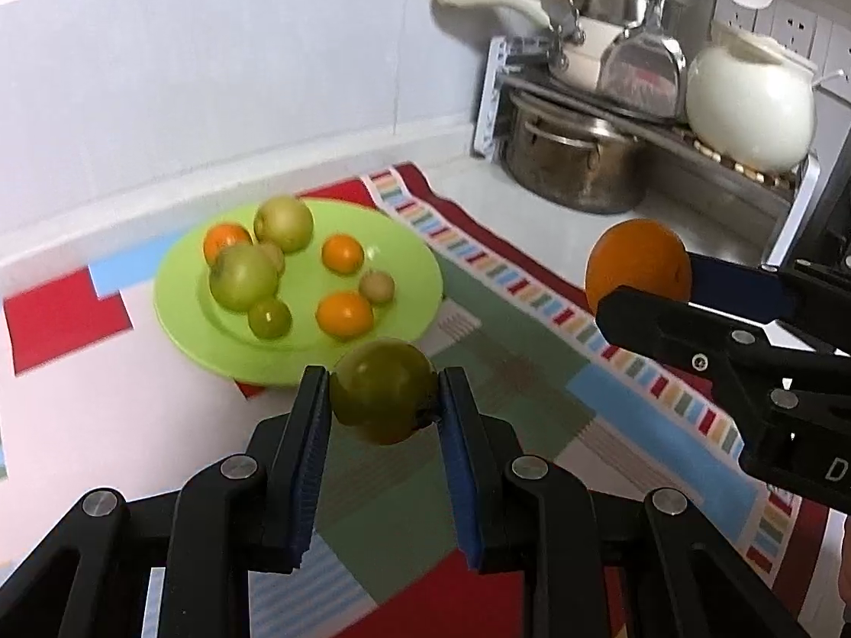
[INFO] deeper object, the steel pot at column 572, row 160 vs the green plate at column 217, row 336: The steel pot.
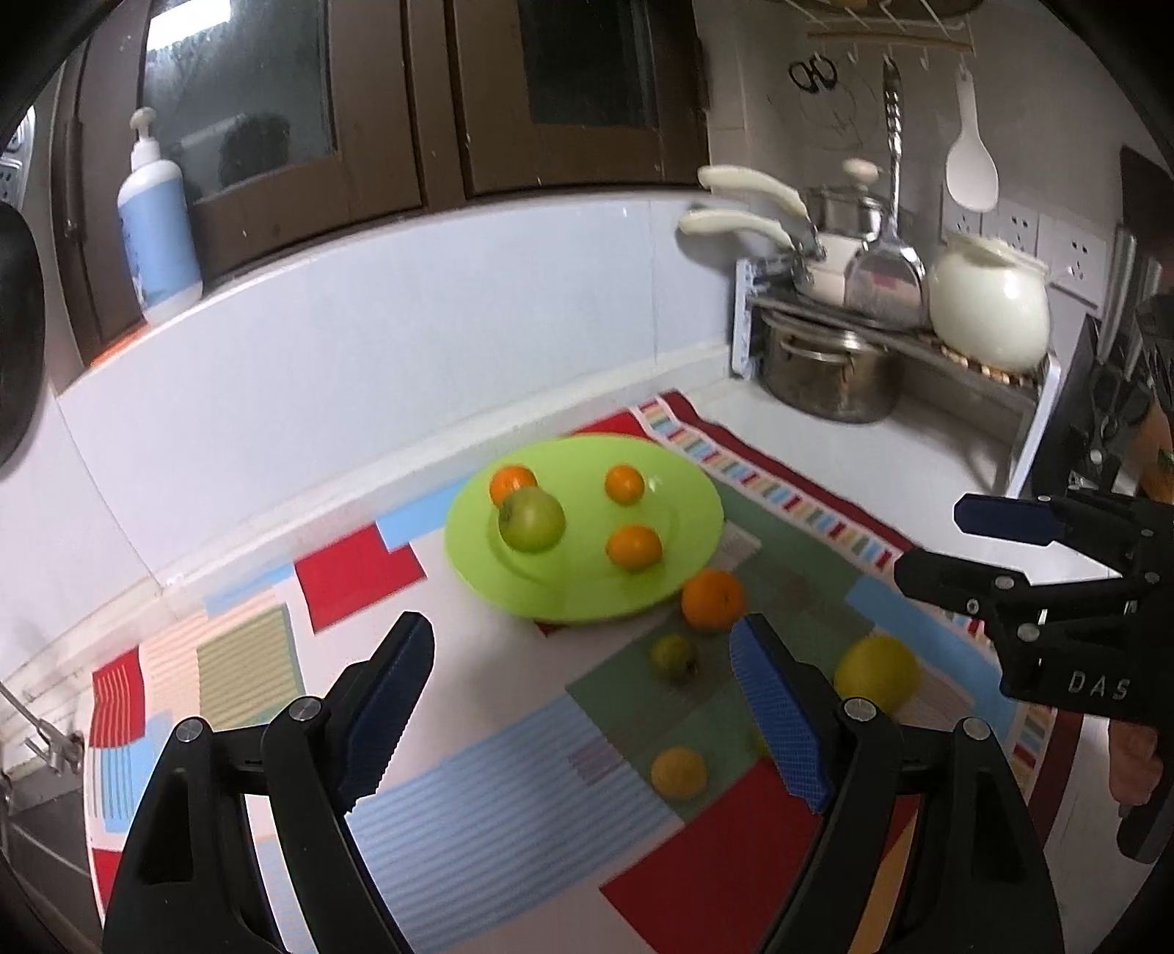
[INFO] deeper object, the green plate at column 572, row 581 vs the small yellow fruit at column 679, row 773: The green plate.
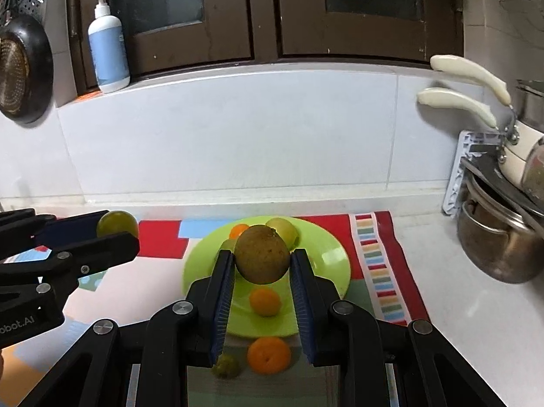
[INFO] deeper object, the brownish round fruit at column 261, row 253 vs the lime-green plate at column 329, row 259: The lime-green plate.
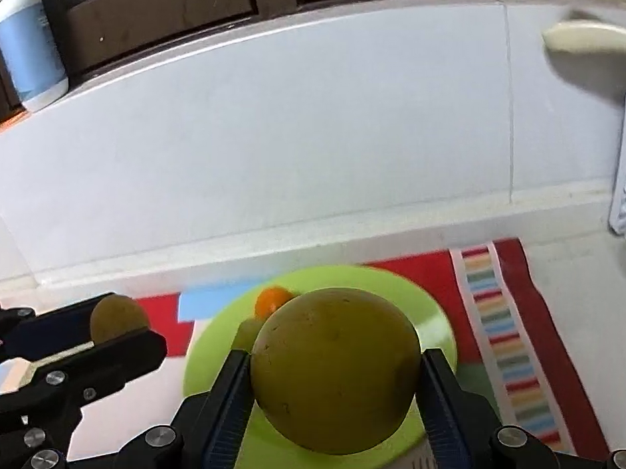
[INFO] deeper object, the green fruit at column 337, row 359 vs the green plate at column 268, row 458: The green plate.
